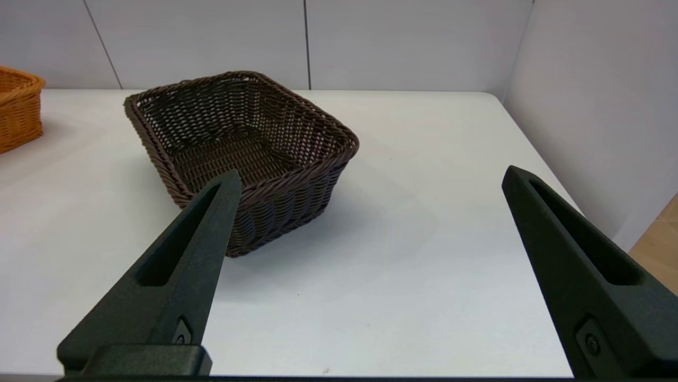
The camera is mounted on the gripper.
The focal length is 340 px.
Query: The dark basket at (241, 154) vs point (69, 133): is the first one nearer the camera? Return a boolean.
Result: true
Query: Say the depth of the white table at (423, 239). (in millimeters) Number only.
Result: 398
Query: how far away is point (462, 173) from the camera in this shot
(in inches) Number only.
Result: 19.5
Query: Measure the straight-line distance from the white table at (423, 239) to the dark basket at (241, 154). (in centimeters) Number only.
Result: 28.9
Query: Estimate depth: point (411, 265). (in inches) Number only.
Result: 14.6
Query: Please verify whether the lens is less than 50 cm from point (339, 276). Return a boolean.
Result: true
